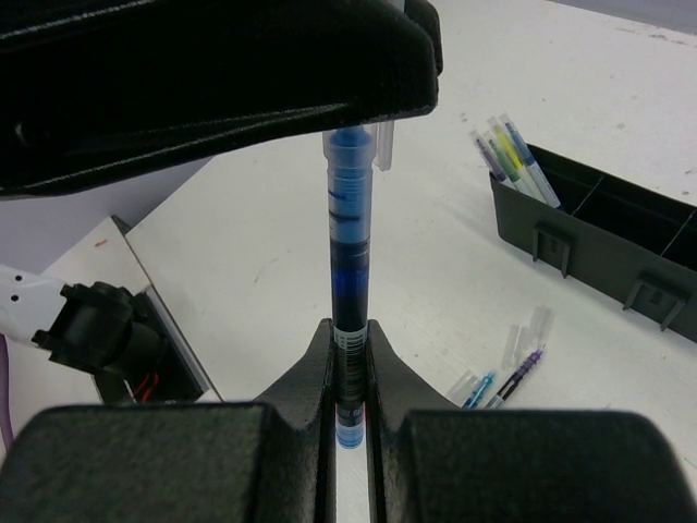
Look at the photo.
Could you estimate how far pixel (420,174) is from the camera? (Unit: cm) That's 54.1 cm.
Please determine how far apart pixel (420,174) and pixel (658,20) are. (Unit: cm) Straight line: 36.4 cm.
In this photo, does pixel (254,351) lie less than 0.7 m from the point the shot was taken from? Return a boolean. true
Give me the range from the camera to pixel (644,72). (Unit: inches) Roughly 19.9 in.
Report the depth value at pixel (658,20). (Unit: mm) About 542 mm.
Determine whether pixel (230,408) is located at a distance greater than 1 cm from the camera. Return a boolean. true
